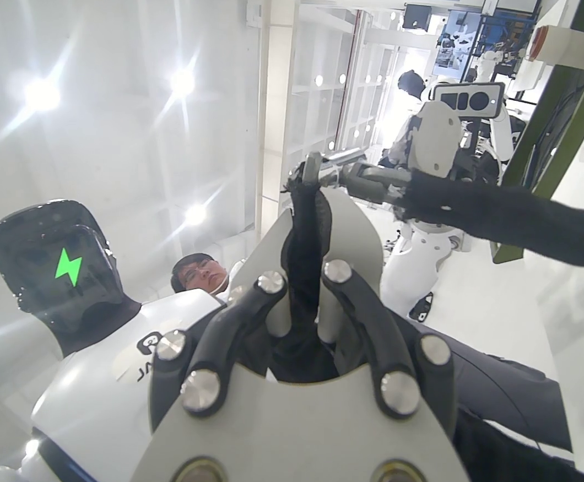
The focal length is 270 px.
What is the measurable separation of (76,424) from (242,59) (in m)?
5.510

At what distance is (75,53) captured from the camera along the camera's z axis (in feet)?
9.514

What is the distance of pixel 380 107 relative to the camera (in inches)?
259.06

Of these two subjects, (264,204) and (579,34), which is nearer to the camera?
(579,34)

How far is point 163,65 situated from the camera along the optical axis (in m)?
3.632

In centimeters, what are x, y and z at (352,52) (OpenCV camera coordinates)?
(153.7, -474.8, 606.9)

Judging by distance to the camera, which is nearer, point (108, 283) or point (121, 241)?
point (108, 283)

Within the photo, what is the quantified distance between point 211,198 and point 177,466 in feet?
17.607

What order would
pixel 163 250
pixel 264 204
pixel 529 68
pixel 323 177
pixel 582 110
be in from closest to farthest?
pixel 323 177, pixel 582 110, pixel 529 68, pixel 163 250, pixel 264 204

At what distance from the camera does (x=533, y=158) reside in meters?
0.705

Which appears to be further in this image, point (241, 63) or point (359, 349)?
point (241, 63)

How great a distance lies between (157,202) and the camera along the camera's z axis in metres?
4.350

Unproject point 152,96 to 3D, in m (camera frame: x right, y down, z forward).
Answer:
(-2.051, -2.112, 3.709)

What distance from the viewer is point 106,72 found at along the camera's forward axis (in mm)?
3213

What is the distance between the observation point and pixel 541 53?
49.0 cm

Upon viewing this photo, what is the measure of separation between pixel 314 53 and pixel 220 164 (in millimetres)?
3287

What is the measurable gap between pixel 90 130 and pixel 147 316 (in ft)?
13.468

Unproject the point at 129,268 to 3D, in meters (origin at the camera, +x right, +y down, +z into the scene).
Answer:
(-2.602, 0.443, 4.342)

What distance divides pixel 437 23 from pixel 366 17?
6.408 feet

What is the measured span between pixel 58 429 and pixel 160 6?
15.822 ft

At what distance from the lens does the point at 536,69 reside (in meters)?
1.460

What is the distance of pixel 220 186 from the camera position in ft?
16.993

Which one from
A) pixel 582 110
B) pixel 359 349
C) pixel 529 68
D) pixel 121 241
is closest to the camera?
pixel 359 349
